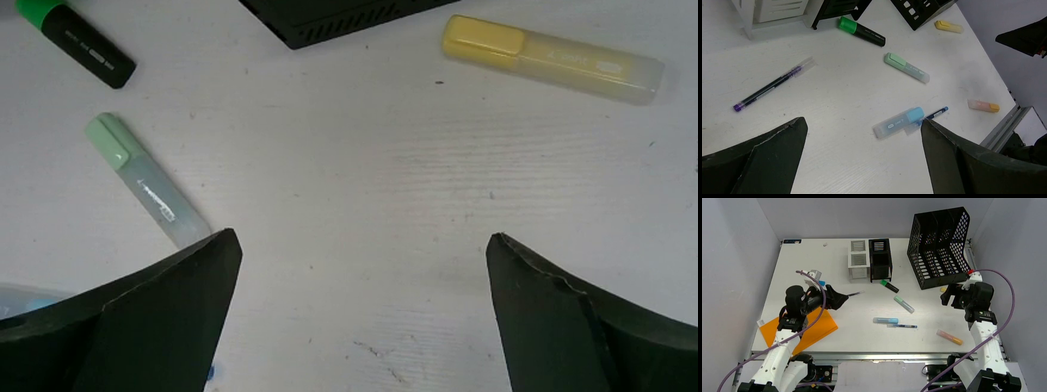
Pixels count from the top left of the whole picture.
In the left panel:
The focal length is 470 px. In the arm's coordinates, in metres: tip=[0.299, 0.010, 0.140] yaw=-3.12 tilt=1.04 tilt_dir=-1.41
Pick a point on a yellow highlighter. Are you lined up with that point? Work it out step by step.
Yellow highlighter: pixel (552, 58)
Spot straight below the gripper: (420, 248)
Gap right in the picture ≈ 0.074 m
Gap up in the picture ≈ 0.102 m
Picture right, in the arm's axes = (cos(yaw), sin(yaw)) = (cos(-3.12), sin(-3.12)) = (-1.000, -0.022)
Picture up, in the arm's axes = (-sin(yaw), cos(yaw)) = (0.022, -1.000)
Move = gap right × picture right + gap up × picture up = 0.074 × (-1.000, -0.022) + 0.102 × (0.022, -1.000) = (-0.072, -0.104) m
New position = tip + move = (0.299, 0.010) + (-0.072, -0.104) = (0.227, -0.094) m
Distance to move = √((-0.072)² + (-0.104)²) = 0.126 m
Lined up (within 0.02 m)? 0.126 ≥ 0.02, so no
